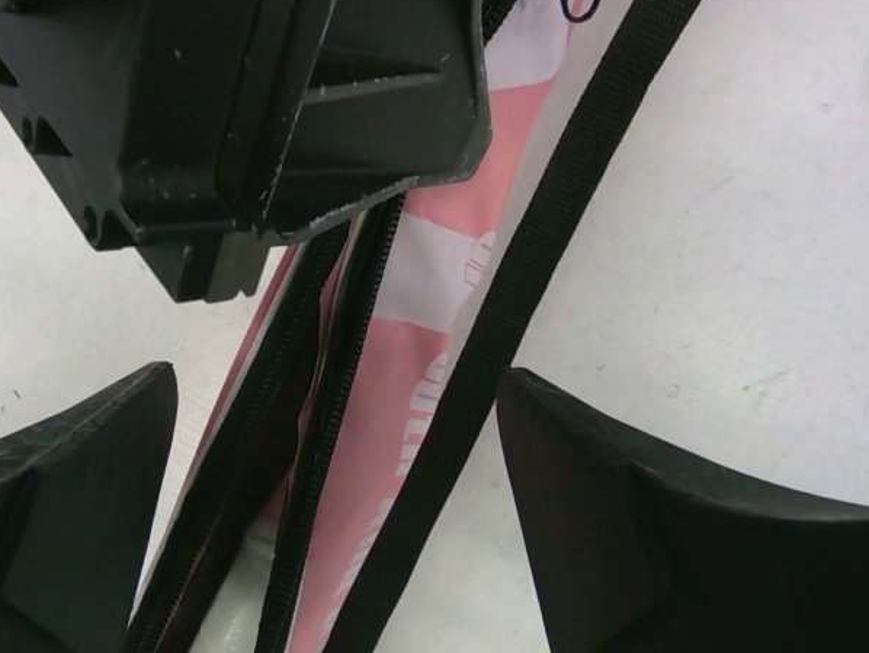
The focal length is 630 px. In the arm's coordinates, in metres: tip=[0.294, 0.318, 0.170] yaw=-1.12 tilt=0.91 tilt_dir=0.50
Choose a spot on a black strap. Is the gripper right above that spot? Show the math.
Black strap: at (534, 245)
Going straight down, the gripper lands at: (361, 351)
Gap right in the image ≈ 0.087 m
Gap up in the image ≈ 0.053 m
Image right, in the arm's axes = (cos(yaw), sin(yaw)) = (cos(-1.12), sin(-1.12)) = (0.436, -0.900)
Image up, in the arm's axes = (-sin(yaw), cos(yaw)) = (0.900, 0.436)
Move = gap right × image right + gap up × image up = 0.087 × (0.436, -0.900) + 0.053 × (0.900, 0.436) = (0.086, -0.055) m
Target = tip + move = (0.294, 0.318) + (0.086, -0.055) = (0.380, 0.263) m
Length of the move = √(0.086² + (-0.055)²) = 0.102 m
Lined up (within 0.02 m)? 0.102 ≥ 0.02, so no
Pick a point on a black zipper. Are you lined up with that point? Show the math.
Black zipper: at (298, 310)
Going straight down, the gripper lands at: (361, 351)
Gap right in the image ≈ -0.006 m
Gap up in the image ≈ 0.016 m
Image right, in the arm's axes = (cos(yaw), sin(yaw)) = (cos(-1.12), sin(-1.12)) = (0.436, -0.900)
Image up, in the arm's axes = (-sin(yaw), cos(yaw)) = (0.900, 0.436)
Move = gap right × image right + gap up × image up = -0.006 × (0.436, -0.900) + 0.016 × (0.900, 0.436) = (0.012, 0.012) m
Target = tip + move = (0.294, 0.318) + (0.012, 0.012) = (0.306, 0.330) m
Length of the move = √(0.012² + 0.012²) = 0.017 m
Lined up (within 0.02 m)? 0.017 < 0.02, so yes
